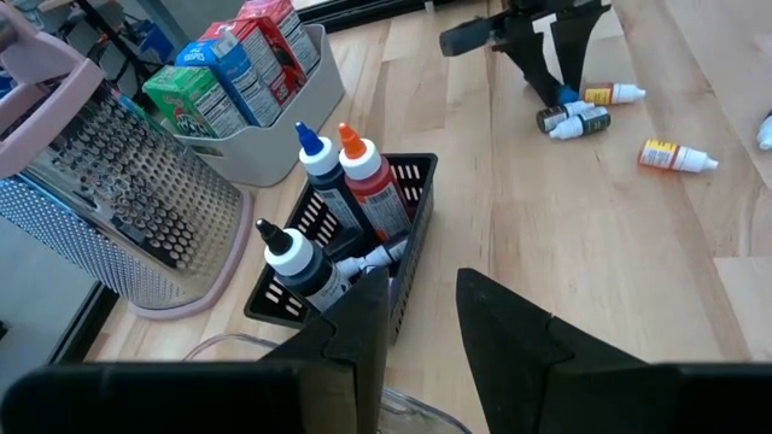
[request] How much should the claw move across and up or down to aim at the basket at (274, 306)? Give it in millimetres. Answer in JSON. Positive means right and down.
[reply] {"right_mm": -97, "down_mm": 106}
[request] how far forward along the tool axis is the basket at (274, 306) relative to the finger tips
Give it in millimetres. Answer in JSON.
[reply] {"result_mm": 158}
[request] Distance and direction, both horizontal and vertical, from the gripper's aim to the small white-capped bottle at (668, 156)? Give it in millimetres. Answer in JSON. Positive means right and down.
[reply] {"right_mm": 199, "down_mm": -2}
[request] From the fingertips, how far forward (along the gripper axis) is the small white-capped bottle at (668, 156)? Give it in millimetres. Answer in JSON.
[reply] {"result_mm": 193}
